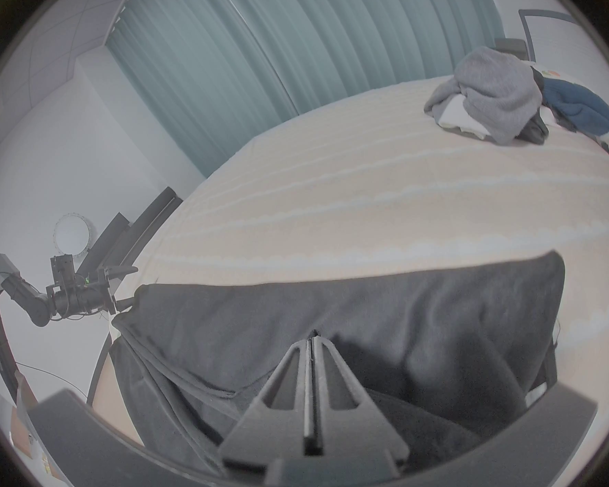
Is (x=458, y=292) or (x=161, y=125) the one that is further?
(x=161, y=125)

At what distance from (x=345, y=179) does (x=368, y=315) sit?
0.610ft

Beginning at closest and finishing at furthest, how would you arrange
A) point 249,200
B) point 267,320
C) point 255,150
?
point 267,320, point 249,200, point 255,150

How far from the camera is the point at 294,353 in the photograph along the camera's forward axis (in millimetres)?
76

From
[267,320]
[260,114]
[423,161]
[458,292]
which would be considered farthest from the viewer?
[260,114]

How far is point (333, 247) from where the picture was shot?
16.4cm

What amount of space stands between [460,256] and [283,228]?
185mm

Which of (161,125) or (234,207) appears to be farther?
(161,125)

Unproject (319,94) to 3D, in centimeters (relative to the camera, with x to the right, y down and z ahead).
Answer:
(10.4, -110.8, 109.8)

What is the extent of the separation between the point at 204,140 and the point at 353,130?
2062mm

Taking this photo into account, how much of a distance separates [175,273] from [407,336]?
379mm

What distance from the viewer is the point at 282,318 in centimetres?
12.8

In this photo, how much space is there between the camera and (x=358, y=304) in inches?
4.30

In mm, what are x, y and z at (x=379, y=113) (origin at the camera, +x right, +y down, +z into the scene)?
(199, -349, 390)

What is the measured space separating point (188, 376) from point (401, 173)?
310 millimetres

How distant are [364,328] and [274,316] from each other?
6.9cm

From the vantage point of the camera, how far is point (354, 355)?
8.8 centimetres

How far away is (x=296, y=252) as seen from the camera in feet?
0.599

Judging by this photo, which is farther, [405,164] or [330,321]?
[405,164]

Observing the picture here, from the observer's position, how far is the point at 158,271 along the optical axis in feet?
1.195

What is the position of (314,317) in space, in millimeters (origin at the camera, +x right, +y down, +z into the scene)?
(7, 52, 118)

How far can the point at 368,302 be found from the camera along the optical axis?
107mm

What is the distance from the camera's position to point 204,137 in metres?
1.676
